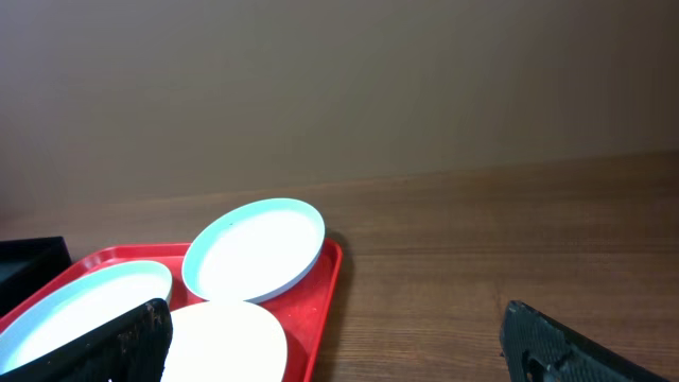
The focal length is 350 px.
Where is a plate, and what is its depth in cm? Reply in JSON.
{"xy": [253, 253], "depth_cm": 45.7}
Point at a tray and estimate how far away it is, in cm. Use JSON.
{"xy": [300, 307], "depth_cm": 36.1}
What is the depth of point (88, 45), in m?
0.602
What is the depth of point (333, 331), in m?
0.327
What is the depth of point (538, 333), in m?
0.078
